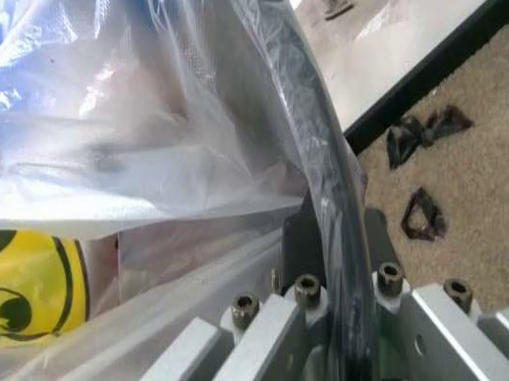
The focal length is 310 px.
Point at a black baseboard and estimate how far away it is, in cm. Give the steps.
Pixel: (498, 11)
Edge pixels: (443, 40), (462, 63)
Size in pixels = √((462 − 443)² + (63 − 40)²) = 30 px
Real size ≈ 4.5 cm
Distance from the camera = focal length × real size ÷ size in pixels = 310 × 4.5 ÷ 30 = 46.5 cm
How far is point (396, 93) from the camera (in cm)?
49.6
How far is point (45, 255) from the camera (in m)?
0.15
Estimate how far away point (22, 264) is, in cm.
14.4
